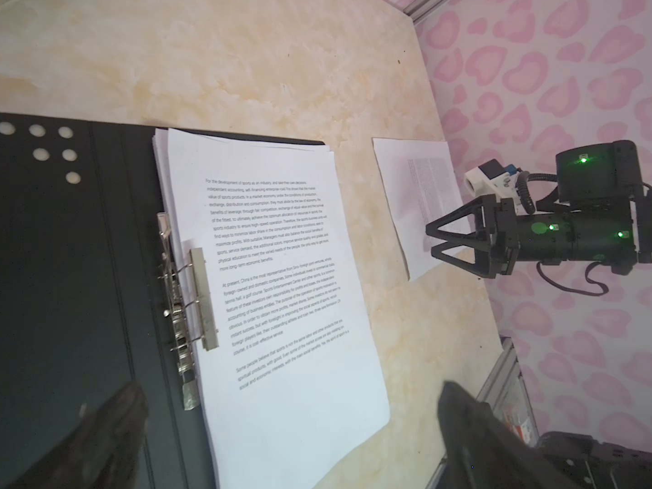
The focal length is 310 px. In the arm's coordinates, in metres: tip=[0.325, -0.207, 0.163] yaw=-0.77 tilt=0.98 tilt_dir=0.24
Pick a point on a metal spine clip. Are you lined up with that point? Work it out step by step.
Metal spine clip: at (195, 301)
Going straight down, the gripper lands at: (143, 364)
Error right in the image ≈ 0.023 m
Error up in the image ≈ 0.039 m
Image right, in the arm's axes = (cos(yaw), sin(yaw)) = (cos(-0.77), sin(-0.77)) = (0.718, -0.696)
Image up, in the arm's axes = (-sin(yaw), cos(yaw)) = (0.696, 0.718)
Move = error right · image right + error up · image up = 0.023 · (0.718, -0.696) + 0.039 · (0.696, 0.718) = (0.044, 0.012) m
Goal = tip + move = (0.325, -0.207) + (0.044, 0.012) = (0.369, -0.195) m
Length of the move = √(0.044² + 0.012²) = 0.046 m
Lined up (within 0.02 m)? 0.046 ≥ 0.02, so no
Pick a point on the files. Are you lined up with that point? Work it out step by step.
Files: at (279, 283)
Going straight down, the gripper lands at: (143, 364)
Error right in the image ≈ 0.113 m
Error up in the image ≈ 0.061 m
Image right, in the arm's axes = (cos(yaw), sin(yaw)) = (cos(-0.77), sin(-0.77)) = (0.718, -0.696)
Image up, in the arm's axes = (-sin(yaw), cos(yaw)) = (0.696, 0.718)
Move = error right · image right + error up · image up = 0.113 · (0.718, -0.696) + 0.061 · (0.696, 0.718) = (0.124, -0.035) m
Goal = tip + move = (0.325, -0.207) + (0.124, -0.035) = (0.449, -0.242) m
Length of the move = √(0.124² + (-0.035)²) = 0.129 m
Lined up (within 0.02 m)? 0.129 ≥ 0.02, so no
